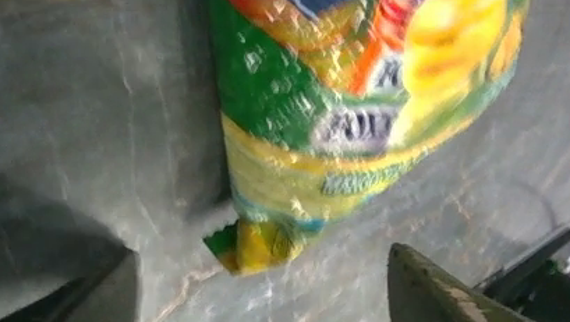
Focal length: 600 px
- Checking: how far is the surface at column 151, row 167 from the surface at column 553, row 128?
Options: 0.21 metres | 0.30 metres
- 0.30 metres
- For this image, determine the depth of the surface at column 471, row 147.
Options: 0.20 metres | 0.29 metres
- 0.29 metres
- Can you tell how far the surface at column 315, row 218 is from the camera?
Options: 0.27 metres | 0.15 metres | 0.47 metres
- 0.15 metres
- What's the spatial distance between the surface at column 471, row 147 and the surface at column 315, row 218?
Options: 0.11 metres | 0.16 metres | 0.07 metres | 0.23 metres
- 0.16 metres
- Depth to the surface at column 151, row 167, please.
Options: 0.08 metres | 0.14 metres
- 0.14 metres
- Camera-to-surface at column 241, row 142 range?
Options: 0.14 metres | 0.22 metres
- 0.14 metres
- depth of the surface at column 553, row 128 relative to the surface at column 449, row 48, how much more
Options: 0.44 metres | 0.11 metres | 0.05 metres | 0.22 metres
- 0.22 metres
